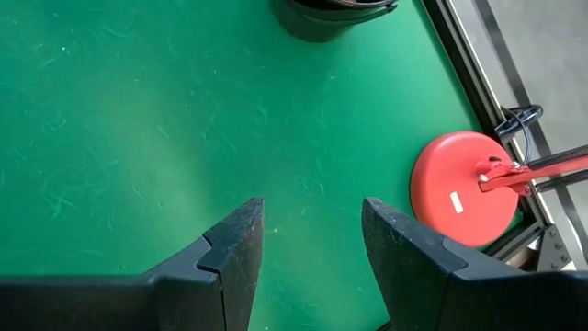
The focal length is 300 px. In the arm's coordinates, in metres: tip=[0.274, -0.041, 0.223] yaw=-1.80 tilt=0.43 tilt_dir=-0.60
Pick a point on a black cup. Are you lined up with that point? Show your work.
Black cup: pixel (315, 19)
Spot straight below the gripper: (268, 187)
Offset right in the picture ≈ 0.036 m
Offset up in the picture ≈ 0.155 m
Picture right, in the arm's axes = (cos(yaw), sin(yaw)) = (cos(-1.80), sin(-1.80)) = (-0.227, -0.974)
Picture up, in the arm's axes = (-sin(yaw), cos(yaw)) = (0.974, -0.227)
Move = offset right * picture right + offset up * picture up = 0.036 * (-0.227, -0.974) + 0.155 * (0.974, -0.227) = (0.143, -0.070) m
Goal = tip + move = (0.274, -0.041) + (0.143, -0.070) = (0.417, -0.111) m
Distance to move = sqrt(0.143^2 + (-0.070)^2) = 0.159 m
Lined up (within 0.02 m)? 0.159 >= 0.02, so no
